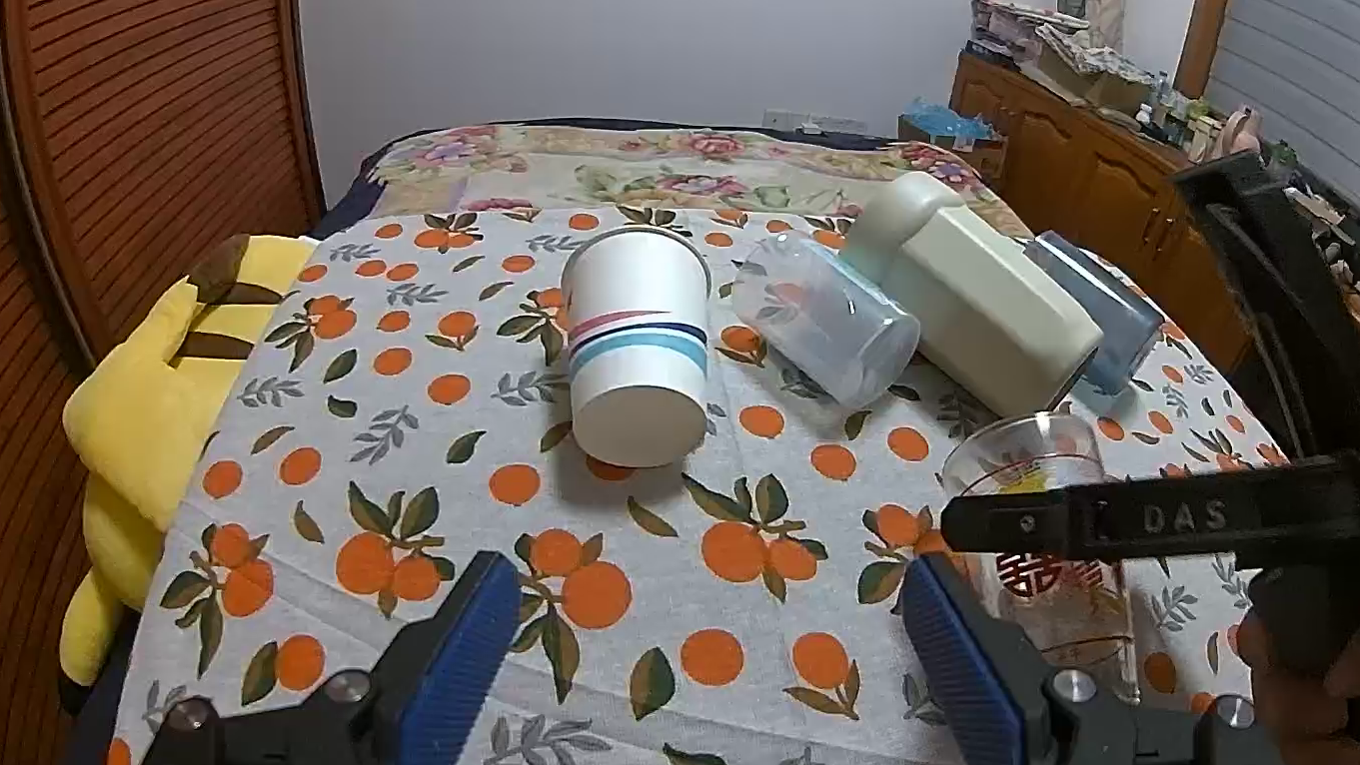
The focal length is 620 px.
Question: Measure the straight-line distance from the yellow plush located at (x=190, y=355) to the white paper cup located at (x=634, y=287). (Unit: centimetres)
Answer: around 44.5 centimetres

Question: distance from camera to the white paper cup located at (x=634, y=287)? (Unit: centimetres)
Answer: around 24.1 centimetres

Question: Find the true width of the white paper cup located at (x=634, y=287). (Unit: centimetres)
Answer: around 5.4 centimetres

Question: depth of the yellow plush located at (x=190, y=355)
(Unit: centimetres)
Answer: around 38.6 centimetres

